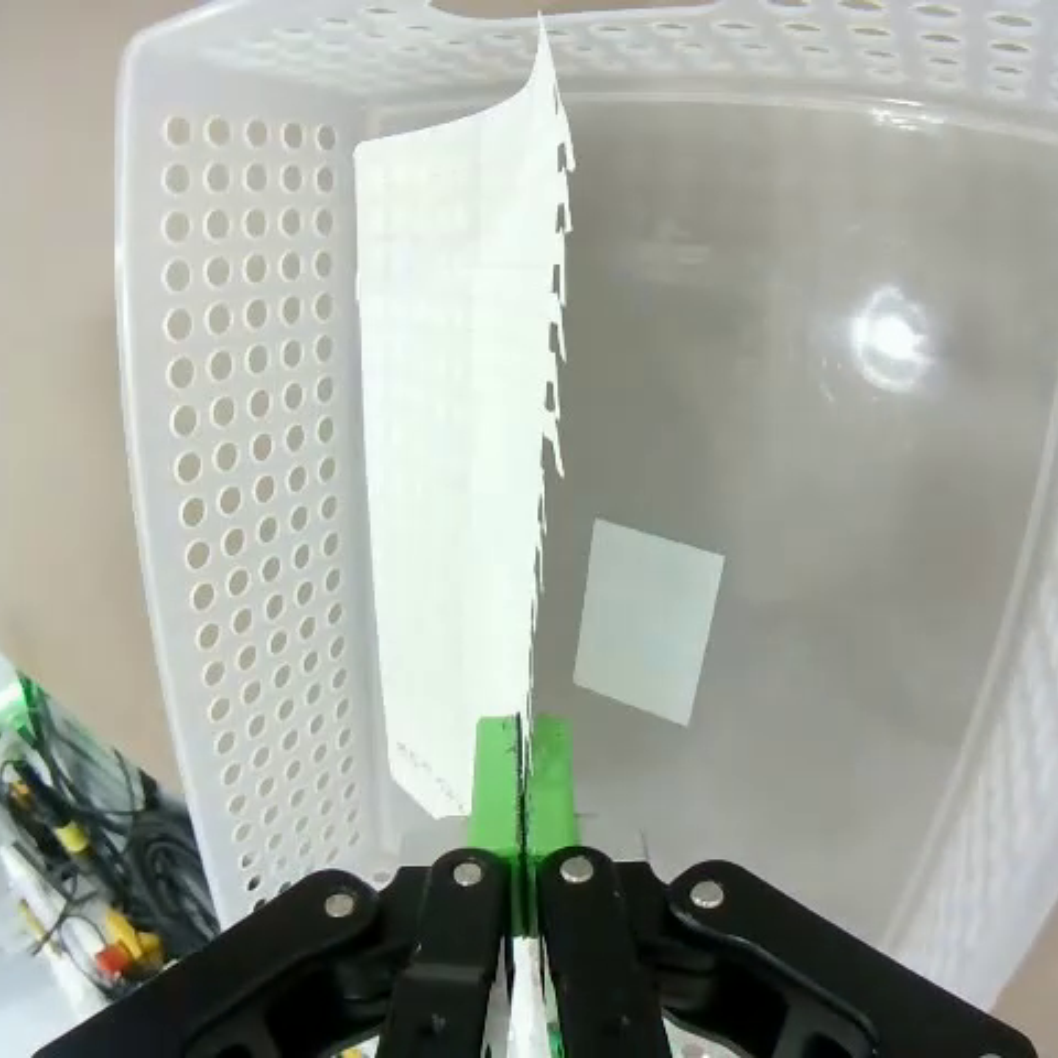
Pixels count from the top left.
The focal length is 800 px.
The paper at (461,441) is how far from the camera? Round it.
Maybe 21 centimetres.

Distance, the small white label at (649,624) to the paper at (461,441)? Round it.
7 centimetres

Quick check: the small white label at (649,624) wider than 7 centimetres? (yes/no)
No

